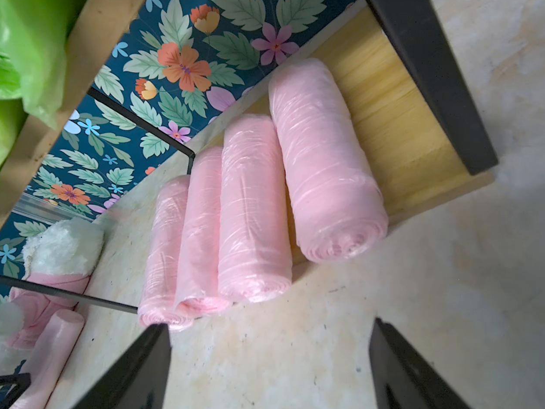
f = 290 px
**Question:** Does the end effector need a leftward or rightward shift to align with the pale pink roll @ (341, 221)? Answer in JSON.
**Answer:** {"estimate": "right"}

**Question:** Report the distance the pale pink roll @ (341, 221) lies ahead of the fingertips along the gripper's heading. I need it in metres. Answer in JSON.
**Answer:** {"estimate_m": 0.060}

